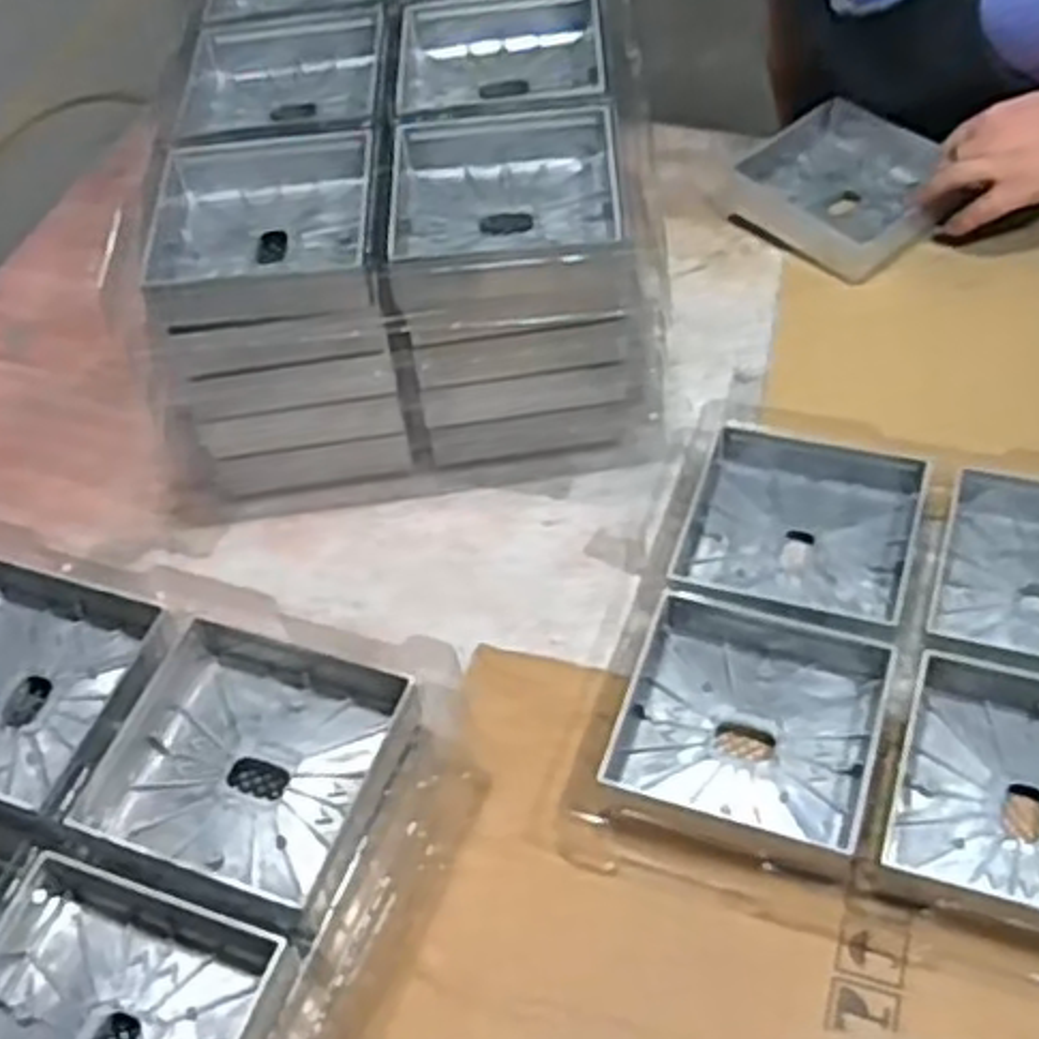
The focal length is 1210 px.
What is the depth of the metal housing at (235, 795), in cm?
60.6
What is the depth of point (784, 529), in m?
0.747
